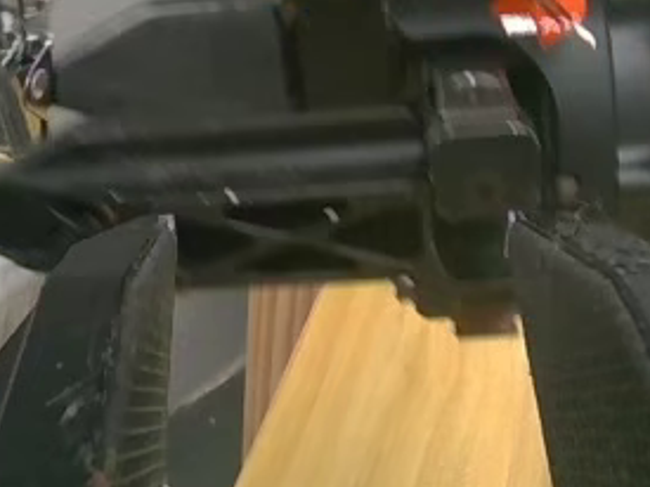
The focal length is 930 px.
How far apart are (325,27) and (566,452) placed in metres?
0.07

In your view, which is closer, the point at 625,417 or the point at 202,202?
the point at 625,417

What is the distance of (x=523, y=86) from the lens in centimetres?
12.1

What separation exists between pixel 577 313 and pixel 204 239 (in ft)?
0.17

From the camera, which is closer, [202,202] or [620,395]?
[620,395]

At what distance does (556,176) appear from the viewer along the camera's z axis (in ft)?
0.40

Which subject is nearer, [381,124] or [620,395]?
[620,395]

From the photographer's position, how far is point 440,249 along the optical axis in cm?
12.2

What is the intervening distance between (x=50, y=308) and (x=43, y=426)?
0.046ft

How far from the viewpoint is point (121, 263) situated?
0.08 metres

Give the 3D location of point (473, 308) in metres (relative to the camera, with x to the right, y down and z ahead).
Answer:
(0.020, 0.009, 0.133)

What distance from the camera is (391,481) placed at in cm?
38.1

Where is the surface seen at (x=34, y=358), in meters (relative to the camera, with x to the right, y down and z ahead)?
(-0.023, 0.009, 0.072)

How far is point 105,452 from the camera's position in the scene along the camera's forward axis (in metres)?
0.07

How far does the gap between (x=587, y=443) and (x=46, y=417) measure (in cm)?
4.7

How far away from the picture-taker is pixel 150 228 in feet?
0.31

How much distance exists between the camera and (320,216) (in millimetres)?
121

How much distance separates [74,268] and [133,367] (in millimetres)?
14

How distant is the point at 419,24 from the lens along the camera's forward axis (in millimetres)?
119

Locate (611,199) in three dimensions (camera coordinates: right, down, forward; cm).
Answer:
(3.7, -0.6, 12.2)

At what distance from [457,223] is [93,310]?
0.06 metres
